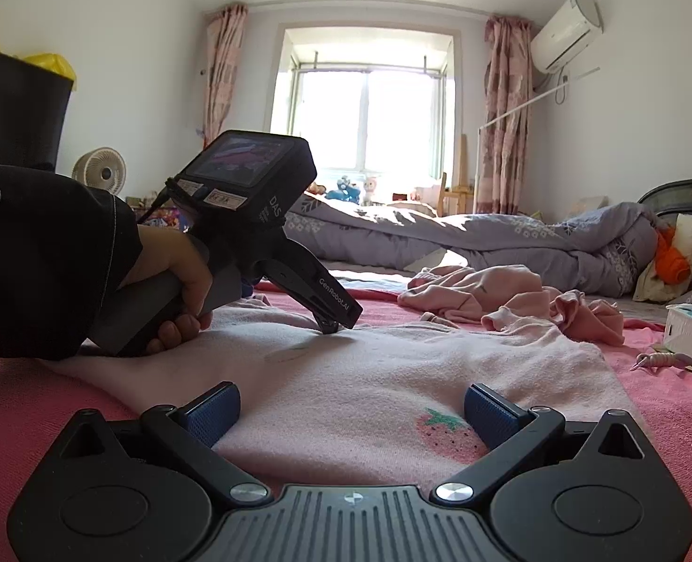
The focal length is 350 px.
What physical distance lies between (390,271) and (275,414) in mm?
921

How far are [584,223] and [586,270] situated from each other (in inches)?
8.17

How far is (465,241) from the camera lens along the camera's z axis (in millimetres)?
1053

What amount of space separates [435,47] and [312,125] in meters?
1.428

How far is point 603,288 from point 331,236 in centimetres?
90.3

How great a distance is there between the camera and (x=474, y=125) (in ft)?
7.989

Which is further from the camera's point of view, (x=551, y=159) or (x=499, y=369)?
(x=551, y=159)

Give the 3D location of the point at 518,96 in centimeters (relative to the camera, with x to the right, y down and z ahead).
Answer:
(127.0, -140.5, 214.3)

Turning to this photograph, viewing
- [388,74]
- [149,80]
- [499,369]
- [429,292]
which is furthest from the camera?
[388,74]

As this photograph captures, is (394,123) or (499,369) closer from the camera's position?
(499,369)

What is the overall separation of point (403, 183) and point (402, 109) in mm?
868

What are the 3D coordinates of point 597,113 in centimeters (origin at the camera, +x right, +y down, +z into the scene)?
(156.5, -109.9, 160.9)

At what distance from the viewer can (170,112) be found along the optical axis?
7.576ft

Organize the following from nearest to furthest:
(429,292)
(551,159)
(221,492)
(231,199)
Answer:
(221,492)
(231,199)
(429,292)
(551,159)

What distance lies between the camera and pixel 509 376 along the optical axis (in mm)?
145

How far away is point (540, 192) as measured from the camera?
90.40 inches

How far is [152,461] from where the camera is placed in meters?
0.072

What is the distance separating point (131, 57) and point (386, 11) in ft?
6.742

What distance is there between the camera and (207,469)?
60 millimetres

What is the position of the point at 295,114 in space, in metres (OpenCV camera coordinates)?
(-0.511, -1.689, 3.258)

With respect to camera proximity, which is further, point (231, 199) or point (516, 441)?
point (231, 199)

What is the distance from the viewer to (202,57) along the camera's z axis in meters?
2.478

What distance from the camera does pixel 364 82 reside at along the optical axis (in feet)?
10.220
